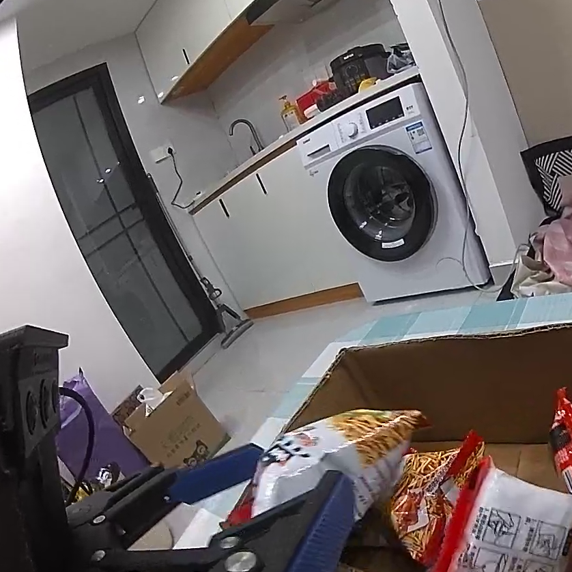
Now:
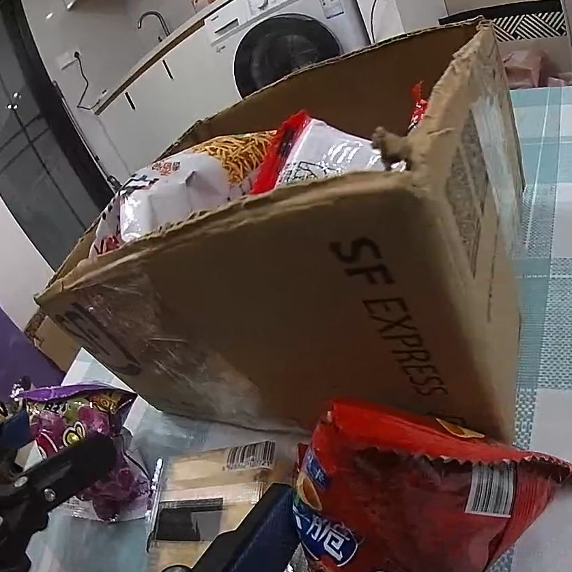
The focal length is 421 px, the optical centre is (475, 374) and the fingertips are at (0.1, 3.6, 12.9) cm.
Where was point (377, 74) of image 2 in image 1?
[518, 361]
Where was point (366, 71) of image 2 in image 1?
[508, 354]
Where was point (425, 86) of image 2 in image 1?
[568, 394]
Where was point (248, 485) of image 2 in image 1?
out of view
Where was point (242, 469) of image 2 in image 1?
out of view
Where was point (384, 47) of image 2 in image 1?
[525, 334]
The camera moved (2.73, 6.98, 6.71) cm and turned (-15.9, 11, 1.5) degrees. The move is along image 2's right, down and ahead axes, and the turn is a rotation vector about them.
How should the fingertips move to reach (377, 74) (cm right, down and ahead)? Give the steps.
Same point in image 1: (518, 361)
Lens distortion: too large to triangulate
Depth by eye ≈ 16.2 cm
Right of the camera ≈ -4.8 cm
Down from the camera ≈ -14.6 cm
From the fingertips = (right, down, depth) - fingertips = (-4.8, -14.6, 16.2) - (0.1, 3.6, 12.9) = (-4.9, -18.2, 3.3) cm
Is that point where the fingertips would close? no
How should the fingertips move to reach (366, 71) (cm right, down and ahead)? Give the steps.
Same point in image 1: (508, 354)
Lens distortion: too large to triangulate
Depth by eye ≈ 16.1 cm
Right of the camera ≈ -5.3 cm
Down from the camera ≈ -14.8 cm
From the fingertips = (right, down, depth) - fingertips = (-5.3, -14.8, 16.1) - (0.1, 3.6, 12.9) = (-5.4, -18.4, 3.2) cm
Is that point where the fingertips would close? no
